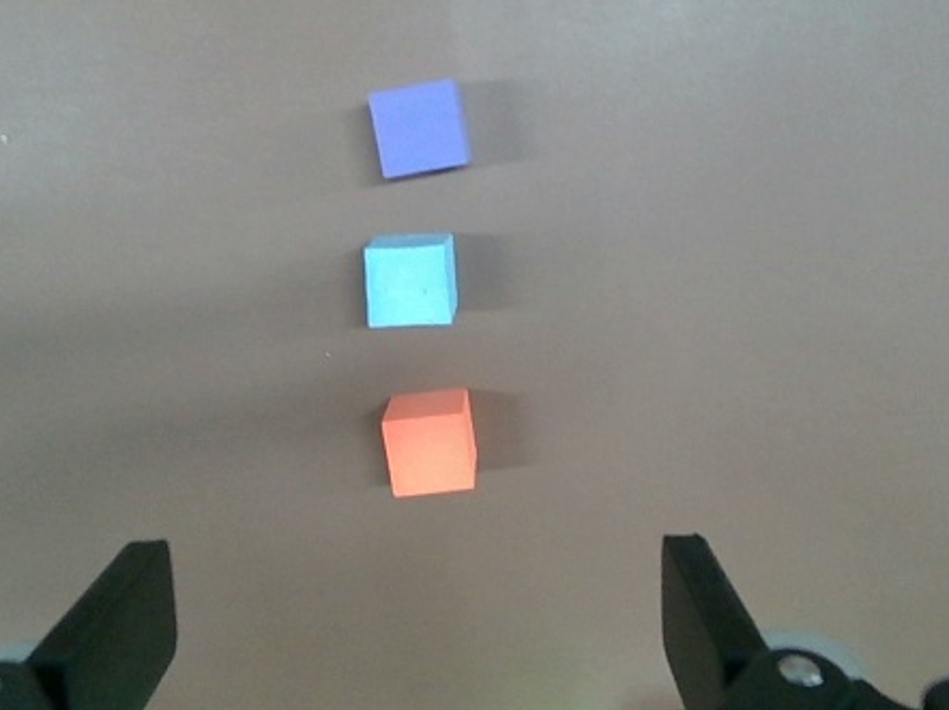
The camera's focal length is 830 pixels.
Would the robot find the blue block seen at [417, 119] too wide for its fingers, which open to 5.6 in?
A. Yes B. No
B. No
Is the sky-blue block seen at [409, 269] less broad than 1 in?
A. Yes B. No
B. No
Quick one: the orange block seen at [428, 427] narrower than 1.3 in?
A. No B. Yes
A. No
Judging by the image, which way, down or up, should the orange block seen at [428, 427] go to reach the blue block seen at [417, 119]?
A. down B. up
B. up
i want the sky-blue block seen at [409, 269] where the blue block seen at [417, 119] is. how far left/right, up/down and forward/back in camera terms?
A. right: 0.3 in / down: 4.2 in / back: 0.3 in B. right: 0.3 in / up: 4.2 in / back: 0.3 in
B. right: 0.3 in / up: 4.2 in / back: 0.3 in
